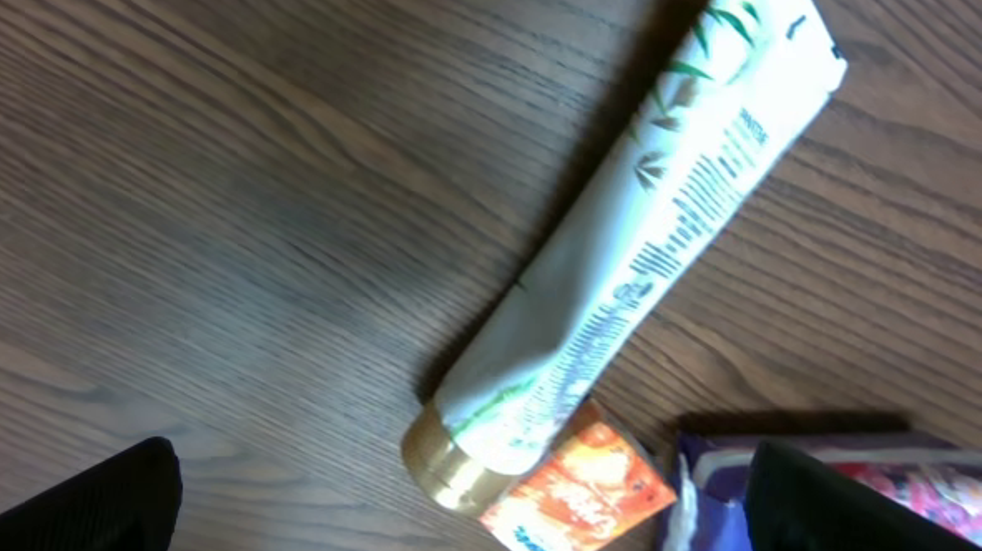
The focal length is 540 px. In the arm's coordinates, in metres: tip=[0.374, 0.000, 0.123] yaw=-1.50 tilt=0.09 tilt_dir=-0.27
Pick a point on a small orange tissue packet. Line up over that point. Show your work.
Small orange tissue packet: pixel (595, 490)
Going straight down, the gripper lands at: (441, 245)
Gap right in the image ~ 0.067 m
Gap up in the image ~ -0.101 m
Image right, in the arm's axes = (cos(yaw), sin(yaw)) = (cos(-1.50), sin(-1.50)) = (0.071, -0.997)
Image up, in the arm's axes = (-sin(yaw), cos(yaw)) = (0.997, 0.071)
Move = gap right * image right + gap up * image up = 0.067 * (0.071, -0.997) + (-0.101) * (0.997, 0.071) = (-0.096, -0.074) m
Target = tip + move = (0.374, 0.000) + (-0.096, -0.074) = (0.278, -0.074) m
Length of the move = sqrt((-0.096)**2 + (-0.074)**2) = 0.121 m
Lined up before moving (within 0.02 m)? 0.121 >= 0.02, so no
